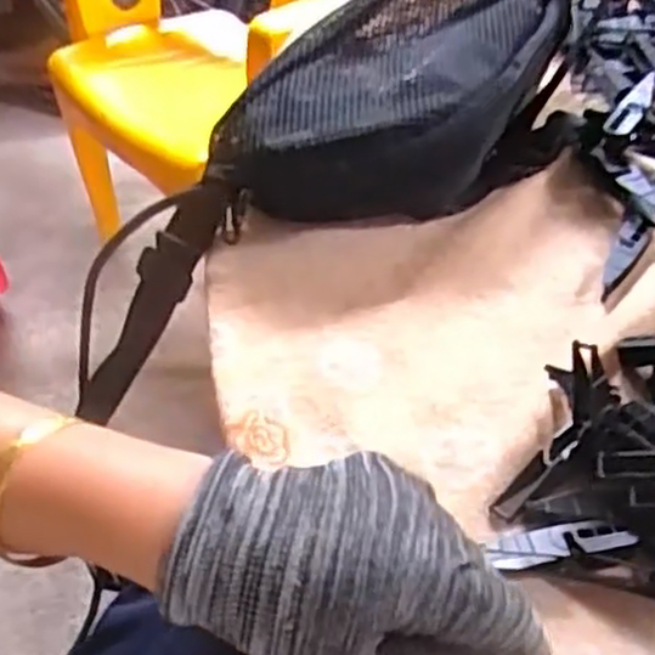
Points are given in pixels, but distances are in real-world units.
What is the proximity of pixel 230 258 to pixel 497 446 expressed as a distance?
0.18m

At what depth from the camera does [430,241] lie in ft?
1.54

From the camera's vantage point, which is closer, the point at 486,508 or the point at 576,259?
the point at 486,508

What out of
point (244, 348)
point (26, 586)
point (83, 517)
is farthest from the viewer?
point (26, 586)

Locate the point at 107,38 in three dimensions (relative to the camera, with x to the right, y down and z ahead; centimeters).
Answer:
(-31.9, -42.4, 142.4)

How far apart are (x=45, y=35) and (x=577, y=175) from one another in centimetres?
155.8

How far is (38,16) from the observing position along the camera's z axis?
5.919ft

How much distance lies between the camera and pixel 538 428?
0.37 m

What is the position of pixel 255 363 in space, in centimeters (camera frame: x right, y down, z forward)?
(-3.3, 1.9, 41.9)

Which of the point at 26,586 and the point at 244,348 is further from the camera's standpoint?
the point at 26,586

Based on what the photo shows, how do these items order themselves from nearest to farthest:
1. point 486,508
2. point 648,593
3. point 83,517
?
1. point 83,517
2. point 648,593
3. point 486,508

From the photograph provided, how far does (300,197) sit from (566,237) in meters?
0.15

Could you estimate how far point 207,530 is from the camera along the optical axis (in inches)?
10.34

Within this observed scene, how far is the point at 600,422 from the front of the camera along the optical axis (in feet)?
1.13

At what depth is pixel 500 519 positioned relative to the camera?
0.34 metres

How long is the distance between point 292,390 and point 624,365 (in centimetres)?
16.0

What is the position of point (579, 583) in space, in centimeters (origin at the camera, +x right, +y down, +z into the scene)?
(10.2, 10.4, 32.4)

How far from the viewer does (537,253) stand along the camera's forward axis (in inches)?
18.31

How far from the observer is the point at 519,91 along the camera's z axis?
486 millimetres

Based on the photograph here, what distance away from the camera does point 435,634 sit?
255mm

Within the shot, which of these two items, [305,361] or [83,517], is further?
[305,361]

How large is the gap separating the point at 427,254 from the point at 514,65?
11.6cm

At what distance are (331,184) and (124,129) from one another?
898 mm
